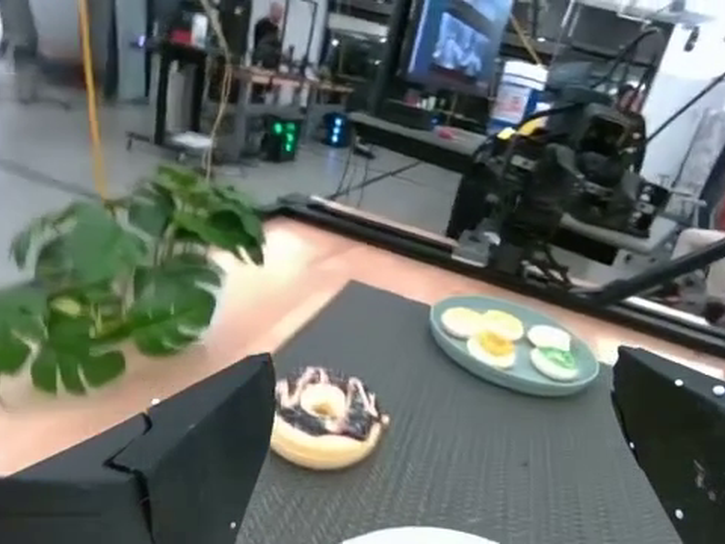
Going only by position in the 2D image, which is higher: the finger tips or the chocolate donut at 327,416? the finger tips
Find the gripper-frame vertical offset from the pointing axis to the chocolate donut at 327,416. 5.6 inches down
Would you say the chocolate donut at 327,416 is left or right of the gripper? left
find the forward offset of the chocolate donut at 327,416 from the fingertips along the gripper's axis about 6.9 inches
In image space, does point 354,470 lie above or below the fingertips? below
